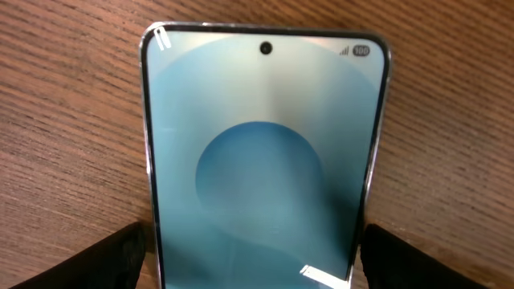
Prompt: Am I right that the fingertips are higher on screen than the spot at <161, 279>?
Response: yes

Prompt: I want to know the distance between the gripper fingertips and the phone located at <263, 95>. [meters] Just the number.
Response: 0.052

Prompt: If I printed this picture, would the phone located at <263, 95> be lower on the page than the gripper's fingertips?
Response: no

